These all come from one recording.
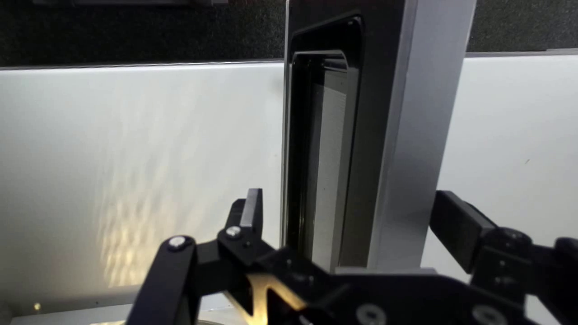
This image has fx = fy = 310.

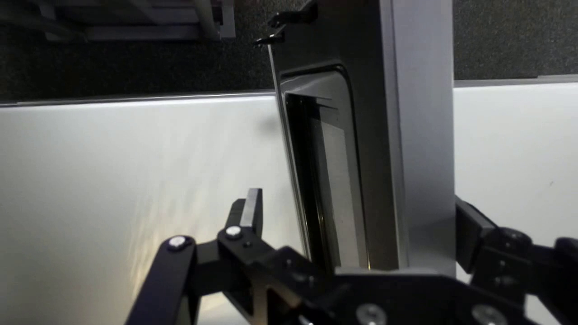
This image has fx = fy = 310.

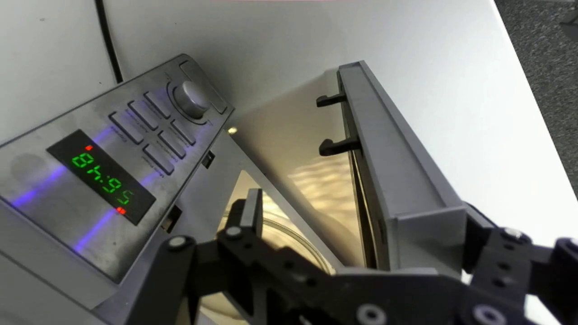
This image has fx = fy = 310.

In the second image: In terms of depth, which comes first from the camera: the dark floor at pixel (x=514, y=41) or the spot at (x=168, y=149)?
The spot at (x=168, y=149) is nearer the lens.
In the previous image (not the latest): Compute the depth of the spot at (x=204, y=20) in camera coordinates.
Its depth is about 854 mm.
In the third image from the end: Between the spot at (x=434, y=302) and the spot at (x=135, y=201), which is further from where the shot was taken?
The spot at (x=135, y=201), it's more distant.
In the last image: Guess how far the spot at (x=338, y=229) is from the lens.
That's 442 mm.
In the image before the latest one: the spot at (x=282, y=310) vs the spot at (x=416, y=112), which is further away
My answer is the spot at (x=416, y=112).
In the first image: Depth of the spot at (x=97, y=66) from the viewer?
Around 342 mm.
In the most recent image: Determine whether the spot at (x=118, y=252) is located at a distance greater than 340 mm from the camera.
no
